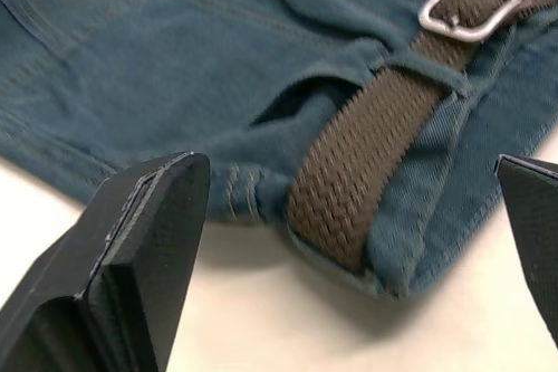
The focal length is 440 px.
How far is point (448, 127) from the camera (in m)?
0.207
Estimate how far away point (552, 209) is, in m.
0.079
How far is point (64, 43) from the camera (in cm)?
29.4
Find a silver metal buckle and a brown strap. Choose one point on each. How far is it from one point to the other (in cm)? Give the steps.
Silver metal buckle: pixel (439, 27), depth ≈ 23.8 cm
Brown strap: pixel (353, 161), depth ≈ 17.9 cm
Offset in the image plane ≈ 9.0 cm
Depth offset = 23.8 − 17.9 = 5.9 cm
Straight-line distance = √(offset in the image plane² + depth offset²) = √(9.0² + 5.9²) = 10.8 cm
